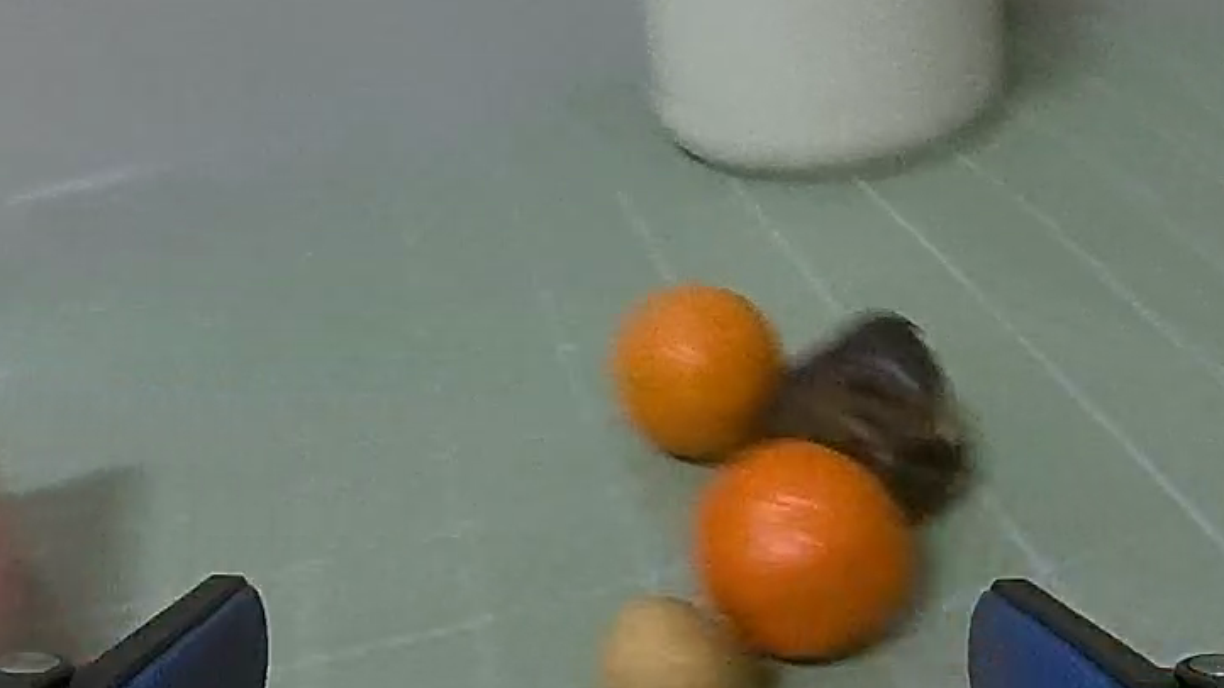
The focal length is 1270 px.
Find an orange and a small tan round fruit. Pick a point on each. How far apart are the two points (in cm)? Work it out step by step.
Orange: pixel (804, 546), depth ≈ 21.6 cm
Small tan round fruit: pixel (682, 676), depth ≈ 20.7 cm
Gap in the image plane ≈ 3.0 cm
Depth gap = 21.6 - 20.7 = 0.9 cm
Total distance = sqrt(gap in the image plane^2 + depth gap^2) = sqrt(3.0^2 + 0.9^2) = 3.1 cm
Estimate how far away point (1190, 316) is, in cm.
31.2
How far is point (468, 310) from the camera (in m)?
0.38
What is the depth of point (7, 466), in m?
0.34
